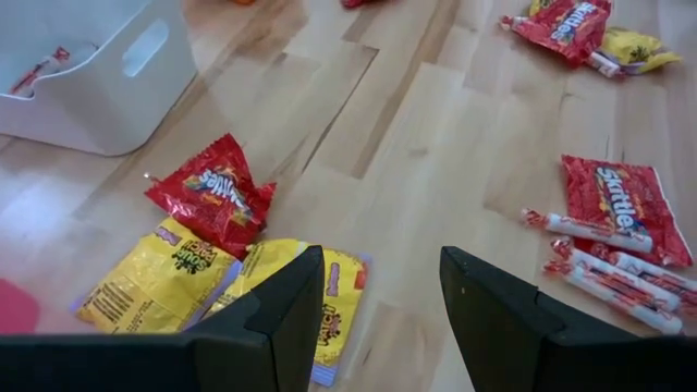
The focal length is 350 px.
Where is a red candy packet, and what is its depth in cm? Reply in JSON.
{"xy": [209, 196], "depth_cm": 23.5}
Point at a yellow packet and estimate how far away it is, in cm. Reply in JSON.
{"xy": [150, 298], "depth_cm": 19.6}
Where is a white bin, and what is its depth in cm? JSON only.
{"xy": [98, 107], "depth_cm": 23.2}
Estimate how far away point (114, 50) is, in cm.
22.5
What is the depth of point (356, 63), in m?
0.339
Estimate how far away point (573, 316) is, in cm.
6.4
